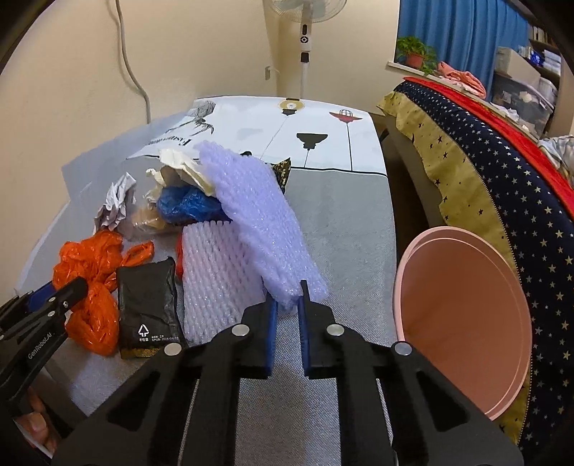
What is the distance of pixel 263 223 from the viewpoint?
128mm

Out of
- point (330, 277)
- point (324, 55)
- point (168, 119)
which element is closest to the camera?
point (330, 277)

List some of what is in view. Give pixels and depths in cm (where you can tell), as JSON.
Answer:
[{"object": "black pouch", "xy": [147, 305], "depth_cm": 14.6}, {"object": "blue bag", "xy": [187, 206], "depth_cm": 15.7}, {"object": "pink bin", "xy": [463, 323], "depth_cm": 26.2}, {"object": "starred bedspread", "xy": [484, 172]}, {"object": "white foam net", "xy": [215, 276]}, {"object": "fan", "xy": [304, 36]}]

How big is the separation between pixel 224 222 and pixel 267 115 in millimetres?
390

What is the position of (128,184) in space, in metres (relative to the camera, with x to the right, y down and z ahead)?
(-0.170, -0.055, 0.190)

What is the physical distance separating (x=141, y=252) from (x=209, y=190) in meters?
0.105

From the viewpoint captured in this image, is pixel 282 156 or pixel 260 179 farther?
pixel 282 156

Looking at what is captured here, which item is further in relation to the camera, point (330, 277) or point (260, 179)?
point (330, 277)

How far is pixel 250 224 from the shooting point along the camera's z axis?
12.4 cm

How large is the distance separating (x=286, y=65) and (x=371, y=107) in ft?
2.194

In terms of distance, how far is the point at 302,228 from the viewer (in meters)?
0.220

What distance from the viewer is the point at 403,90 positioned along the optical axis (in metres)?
0.729

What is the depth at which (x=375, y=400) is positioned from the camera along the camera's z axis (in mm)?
43

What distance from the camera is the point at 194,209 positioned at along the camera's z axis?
0.158 m

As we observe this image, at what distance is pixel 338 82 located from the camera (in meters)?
1.209

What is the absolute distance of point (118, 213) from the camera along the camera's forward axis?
0.185m

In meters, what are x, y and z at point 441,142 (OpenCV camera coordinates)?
(0.413, -0.247, 0.442)

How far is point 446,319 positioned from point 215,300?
38.6cm
